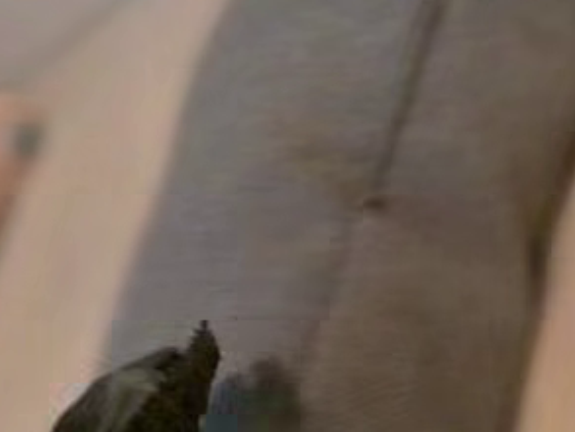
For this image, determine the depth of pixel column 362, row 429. 12.5 cm
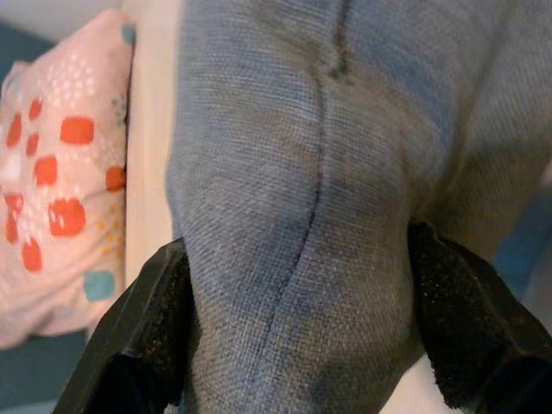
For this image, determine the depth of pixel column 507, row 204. 9.8 cm
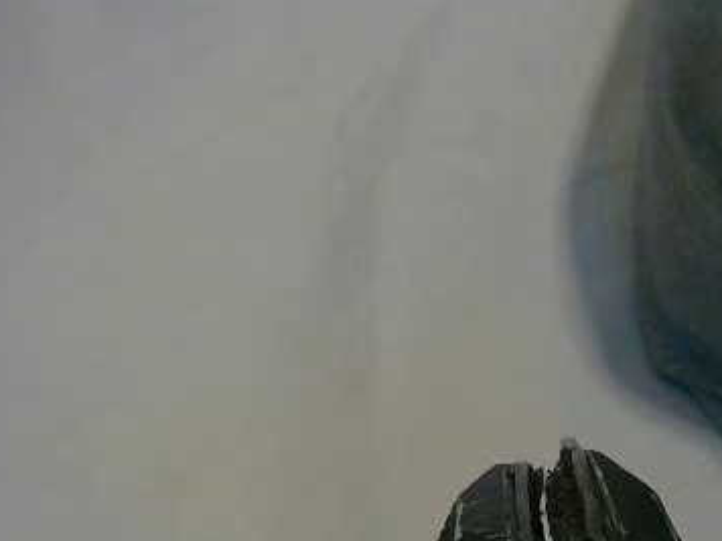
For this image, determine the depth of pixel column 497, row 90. 32.8 cm
